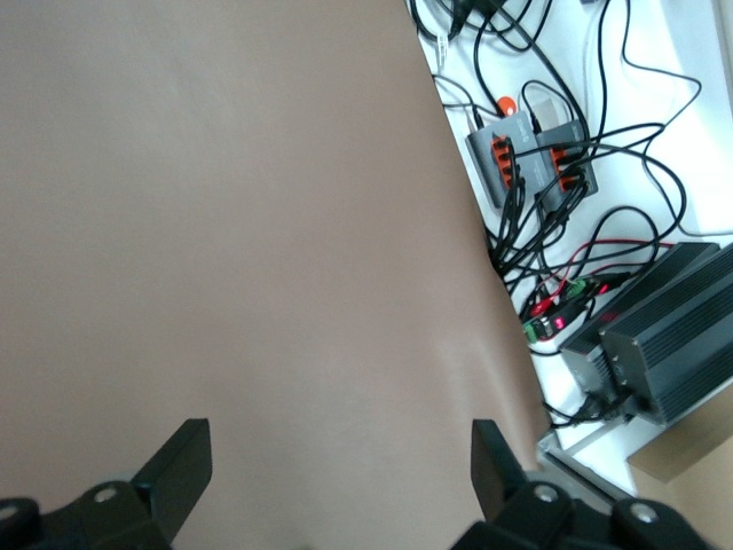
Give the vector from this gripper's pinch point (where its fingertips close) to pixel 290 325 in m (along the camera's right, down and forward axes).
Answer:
(-0.074, -0.014, 0.305)

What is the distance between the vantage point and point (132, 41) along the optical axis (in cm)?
40.3

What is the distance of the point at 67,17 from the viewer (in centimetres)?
38.9

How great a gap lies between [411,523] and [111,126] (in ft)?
1.76

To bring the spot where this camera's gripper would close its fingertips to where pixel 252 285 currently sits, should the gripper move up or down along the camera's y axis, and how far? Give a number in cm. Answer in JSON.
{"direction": "up", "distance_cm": 5.6}

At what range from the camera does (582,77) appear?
577mm

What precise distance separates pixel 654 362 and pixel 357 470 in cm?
36.4

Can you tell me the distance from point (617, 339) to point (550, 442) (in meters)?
0.18

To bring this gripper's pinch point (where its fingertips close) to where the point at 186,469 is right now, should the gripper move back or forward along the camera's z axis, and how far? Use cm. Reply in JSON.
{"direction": "back", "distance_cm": 3.3}

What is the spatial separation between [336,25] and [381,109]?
96 millimetres

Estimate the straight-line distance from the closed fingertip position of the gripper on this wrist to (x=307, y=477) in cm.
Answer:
36.4

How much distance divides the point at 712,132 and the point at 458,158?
0.40 m

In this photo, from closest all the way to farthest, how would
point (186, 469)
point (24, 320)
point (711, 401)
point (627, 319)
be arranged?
point (186, 469) → point (24, 320) → point (627, 319) → point (711, 401)

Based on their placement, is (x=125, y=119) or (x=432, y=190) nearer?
(x=125, y=119)

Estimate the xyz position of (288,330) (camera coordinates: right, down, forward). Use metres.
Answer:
(-0.087, 0.053, 0.469)

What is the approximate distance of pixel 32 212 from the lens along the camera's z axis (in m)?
0.40

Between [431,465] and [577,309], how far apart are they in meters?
0.28

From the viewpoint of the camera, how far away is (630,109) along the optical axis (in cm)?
59.9

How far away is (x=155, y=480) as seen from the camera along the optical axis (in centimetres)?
11.5

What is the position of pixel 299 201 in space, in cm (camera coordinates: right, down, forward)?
(-7.3, -8.2, 46.3)

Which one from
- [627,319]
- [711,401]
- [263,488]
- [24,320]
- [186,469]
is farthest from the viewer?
[711,401]

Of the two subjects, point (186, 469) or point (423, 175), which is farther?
point (423, 175)

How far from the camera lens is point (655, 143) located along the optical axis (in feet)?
2.01

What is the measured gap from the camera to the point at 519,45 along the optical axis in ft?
1.81

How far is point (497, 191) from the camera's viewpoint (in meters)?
0.55

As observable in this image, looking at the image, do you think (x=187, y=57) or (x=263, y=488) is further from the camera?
(x=263, y=488)

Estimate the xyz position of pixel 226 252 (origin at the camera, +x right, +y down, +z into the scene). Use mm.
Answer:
(-144, -27, 444)
